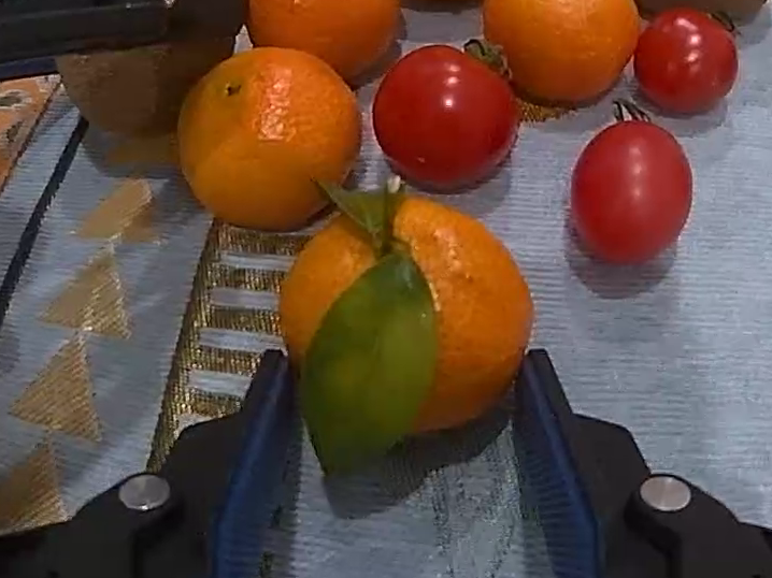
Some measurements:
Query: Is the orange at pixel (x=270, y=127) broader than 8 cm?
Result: no
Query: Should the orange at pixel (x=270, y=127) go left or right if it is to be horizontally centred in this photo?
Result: right
